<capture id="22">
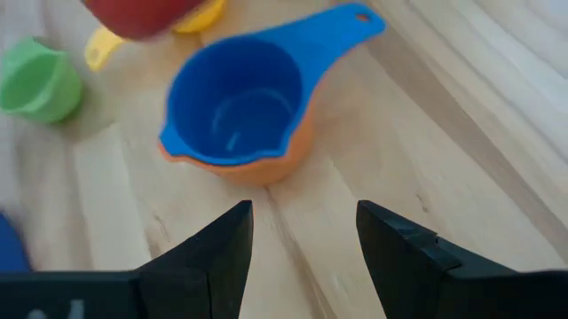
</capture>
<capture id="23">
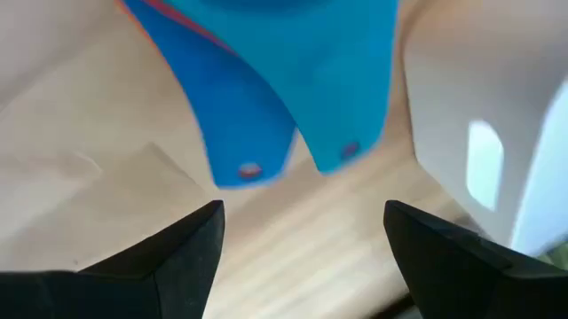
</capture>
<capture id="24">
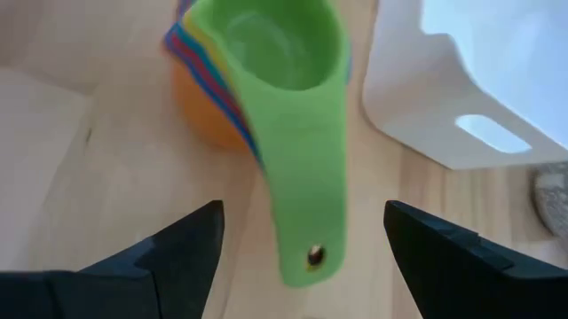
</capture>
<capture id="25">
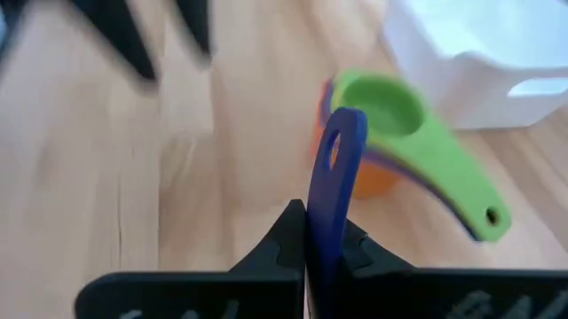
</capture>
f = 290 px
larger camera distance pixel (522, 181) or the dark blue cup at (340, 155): pixel (522, 181)
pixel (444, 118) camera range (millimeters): 275
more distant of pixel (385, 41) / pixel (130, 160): pixel (385, 41)
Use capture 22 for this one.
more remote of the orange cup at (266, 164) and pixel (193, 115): pixel (193, 115)
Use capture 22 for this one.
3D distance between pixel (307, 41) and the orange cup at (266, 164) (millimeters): 80
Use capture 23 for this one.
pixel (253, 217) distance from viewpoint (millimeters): 197
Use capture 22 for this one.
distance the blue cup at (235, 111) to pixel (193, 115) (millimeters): 35
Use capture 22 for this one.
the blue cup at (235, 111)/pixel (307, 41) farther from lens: blue cup at (235, 111)
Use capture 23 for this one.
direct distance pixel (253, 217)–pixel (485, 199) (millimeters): 138
